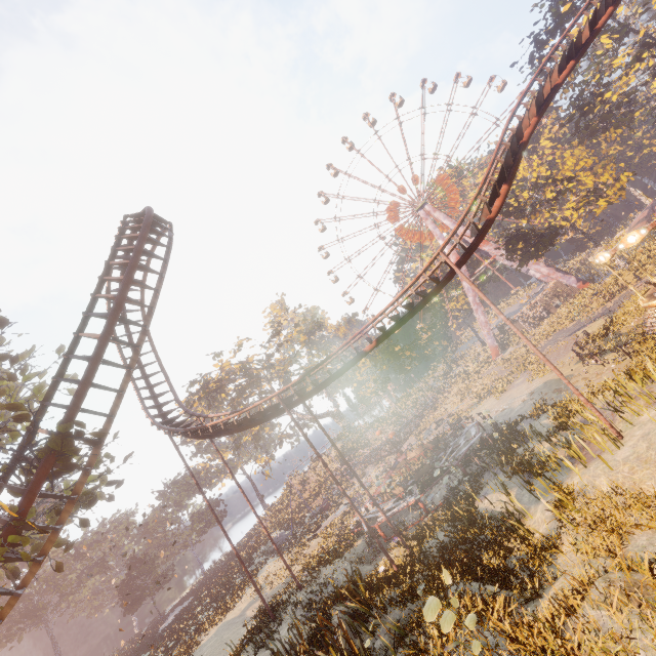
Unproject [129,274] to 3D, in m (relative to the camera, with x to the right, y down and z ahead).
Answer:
(-8.14, -2.21, 13.46)

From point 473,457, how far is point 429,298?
38.1ft

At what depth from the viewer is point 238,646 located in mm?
16859

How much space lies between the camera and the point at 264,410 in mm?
16578

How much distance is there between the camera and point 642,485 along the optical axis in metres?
9.34

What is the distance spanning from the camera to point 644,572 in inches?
236

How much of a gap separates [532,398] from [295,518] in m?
38.3

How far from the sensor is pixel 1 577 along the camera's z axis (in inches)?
578

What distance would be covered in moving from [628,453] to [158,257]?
19336 millimetres

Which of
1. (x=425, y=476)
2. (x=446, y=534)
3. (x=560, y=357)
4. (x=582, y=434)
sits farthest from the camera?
(x=560, y=357)

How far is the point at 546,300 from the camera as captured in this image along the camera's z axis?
4931cm

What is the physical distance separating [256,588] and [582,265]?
261 ft

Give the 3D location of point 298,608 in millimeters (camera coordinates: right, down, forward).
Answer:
(-1463, 14036, 16422)

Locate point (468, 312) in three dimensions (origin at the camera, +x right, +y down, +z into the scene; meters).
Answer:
(30.72, -3.46, 71.50)

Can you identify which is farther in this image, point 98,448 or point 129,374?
point 129,374

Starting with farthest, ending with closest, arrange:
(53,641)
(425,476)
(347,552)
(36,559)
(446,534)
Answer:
(53,641)
(425,476)
(347,552)
(446,534)
(36,559)

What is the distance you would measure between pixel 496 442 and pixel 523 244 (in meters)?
32.0

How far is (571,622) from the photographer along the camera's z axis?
598 centimetres

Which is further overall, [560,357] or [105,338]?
[560,357]

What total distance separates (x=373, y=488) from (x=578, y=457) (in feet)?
71.2

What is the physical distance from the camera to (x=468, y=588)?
9086 mm

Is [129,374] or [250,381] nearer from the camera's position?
[129,374]

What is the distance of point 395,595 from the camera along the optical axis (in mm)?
11023
